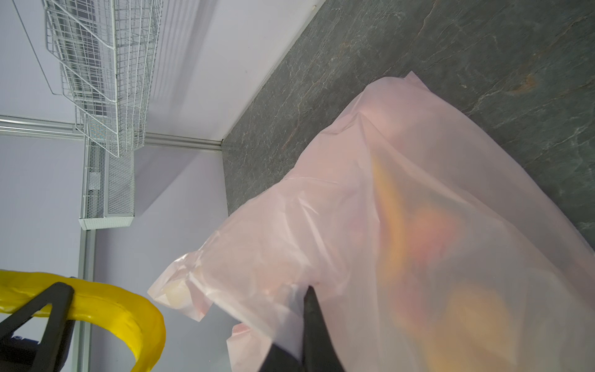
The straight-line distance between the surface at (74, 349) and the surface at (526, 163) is 95.2 cm.
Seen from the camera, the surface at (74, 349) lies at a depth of 53.5 cm.
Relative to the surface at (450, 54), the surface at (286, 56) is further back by 23.4 cm.
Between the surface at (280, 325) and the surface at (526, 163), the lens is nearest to the surface at (280, 325).
